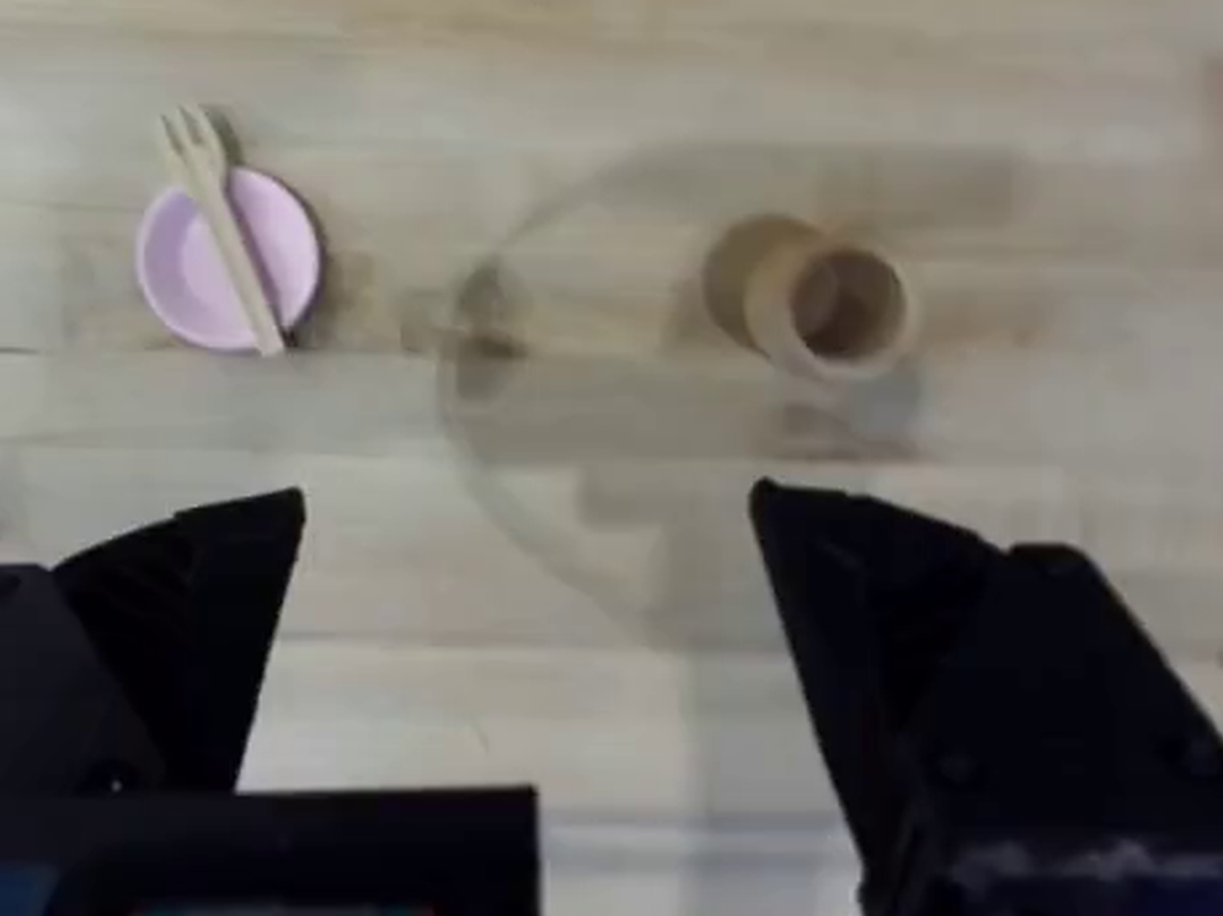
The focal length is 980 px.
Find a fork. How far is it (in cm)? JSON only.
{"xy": [196, 153], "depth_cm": 42.4}
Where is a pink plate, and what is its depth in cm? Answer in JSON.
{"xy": [182, 273], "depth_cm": 43.4}
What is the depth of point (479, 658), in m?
0.456
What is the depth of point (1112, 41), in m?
0.413
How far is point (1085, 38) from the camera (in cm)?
41.4
